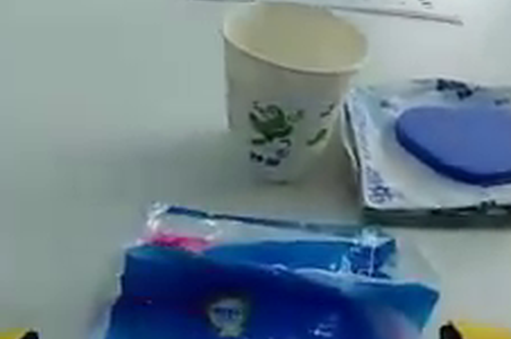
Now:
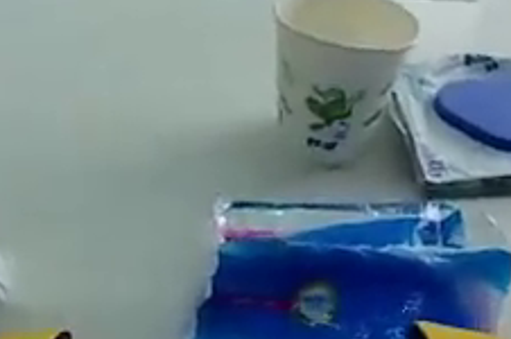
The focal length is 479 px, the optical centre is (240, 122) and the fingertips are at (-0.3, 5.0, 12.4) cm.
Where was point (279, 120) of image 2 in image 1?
[227, 132]
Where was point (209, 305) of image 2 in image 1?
[122, 304]
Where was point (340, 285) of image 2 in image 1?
[255, 301]
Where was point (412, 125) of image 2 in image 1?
[363, 148]
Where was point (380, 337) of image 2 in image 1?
out of view
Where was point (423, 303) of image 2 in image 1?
[338, 328]
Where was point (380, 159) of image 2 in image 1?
[329, 179]
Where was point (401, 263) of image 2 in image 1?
[317, 287]
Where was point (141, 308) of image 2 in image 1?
[61, 298]
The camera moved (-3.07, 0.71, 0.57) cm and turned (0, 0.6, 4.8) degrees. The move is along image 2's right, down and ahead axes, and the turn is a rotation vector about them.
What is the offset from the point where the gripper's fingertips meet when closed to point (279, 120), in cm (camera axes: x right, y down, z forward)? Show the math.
In image 1: (227, 132)
Lens distortion: small
Corrected for the turn = (227, 132) rotated by (0, -0.6, -4.8) degrees = (223, 133)
Disparity in x = 223 - 279 = -56 px
Pixels from centre = 223 - 240 = -17 px
Depth = (focal length · move right - pixels from centre · move ahead) / disparity = (479 · (-3.07) - (-17) · 0.57) / (-56) = (-1470.53 - (-9.69)) / (-56) = -1460.84 / (-56) = 26.1 cm
Right of the camera = (x - centre x) · depth / focal length = (279 - 240) · 26.1 / 479 = 2.1 cm
Down from the camera = (y - centre y) · depth / focal length = (120 - 122) · 26.1 / 479 = -0.1 cm
From the fingertips = (right, down, depth) - fingertips = (2.1, -0.1, 26.1) - (-0.3, 5.0, 12.4) = (2.4, -5.1, 13.7) cm
Is that point where the fingertips would close? no
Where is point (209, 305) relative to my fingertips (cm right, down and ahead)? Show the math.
In image 1: (122, 304)
Lens distortion: large, but it has little effect on this depth
Corrected for the turn = (122, 304) rotated by (0, -0.6, -4.8) degrees = (132, 314)
Disparity in x = 132 - 209 = -77 px
Pixels from centre = 132 - 240 = -108 px
Depth = (focal length · move right - pixels from centre · move ahead) / disparity = (479 · (-3.07) - (-108) · 0.57) / (-77) = (-1470.53 - (-61.56)) / (-77) = -1408.97 / (-77) = 18.3 cm
Right of the camera ≈ -1.3 cm
Down from the camera ≈ 7.4 cm
From the fingertips = (right, down, depth) - fingertips = (-1.3, 7.4, 18.3) - (-0.3, 5.0, 12.4) = (-1.0, 2.4, 5.9) cm
Is that point where the fingertips would close? no
